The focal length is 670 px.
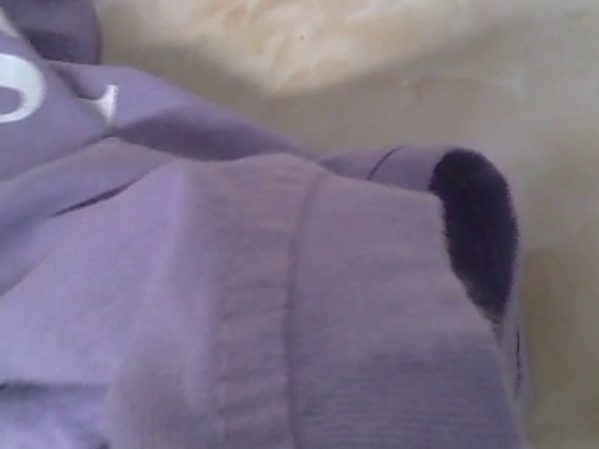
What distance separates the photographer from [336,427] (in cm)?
7.1

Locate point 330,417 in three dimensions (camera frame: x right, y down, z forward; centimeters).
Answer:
(0.3, 2.0, 7.1)

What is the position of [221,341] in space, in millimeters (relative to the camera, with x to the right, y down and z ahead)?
(-9, 13, 77)

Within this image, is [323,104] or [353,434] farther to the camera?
[323,104]

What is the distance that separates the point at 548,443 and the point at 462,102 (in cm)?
8.6

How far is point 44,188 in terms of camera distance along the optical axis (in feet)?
0.488

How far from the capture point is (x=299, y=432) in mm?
71

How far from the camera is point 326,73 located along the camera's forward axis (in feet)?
0.636

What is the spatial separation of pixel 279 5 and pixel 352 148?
2.14 inches

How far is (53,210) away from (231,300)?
0.272 ft

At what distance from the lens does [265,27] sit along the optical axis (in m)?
0.206

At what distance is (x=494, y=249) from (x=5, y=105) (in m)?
0.127

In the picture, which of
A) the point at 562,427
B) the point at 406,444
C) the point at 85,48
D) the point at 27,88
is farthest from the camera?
the point at 85,48

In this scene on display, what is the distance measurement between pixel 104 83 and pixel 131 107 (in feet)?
0.041

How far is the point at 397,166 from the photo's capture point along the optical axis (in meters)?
0.147

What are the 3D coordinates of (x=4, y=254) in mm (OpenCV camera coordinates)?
(-64, 7, 145)

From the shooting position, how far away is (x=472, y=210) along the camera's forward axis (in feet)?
0.491

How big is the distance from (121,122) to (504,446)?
140 mm

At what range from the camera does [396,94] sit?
0.601 ft

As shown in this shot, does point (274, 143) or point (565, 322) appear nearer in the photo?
point (565, 322)

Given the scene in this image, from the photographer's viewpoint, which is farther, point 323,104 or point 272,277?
point 323,104

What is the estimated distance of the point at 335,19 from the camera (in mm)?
195

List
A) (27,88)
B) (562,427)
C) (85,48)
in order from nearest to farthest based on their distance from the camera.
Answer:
1. (562,427)
2. (27,88)
3. (85,48)
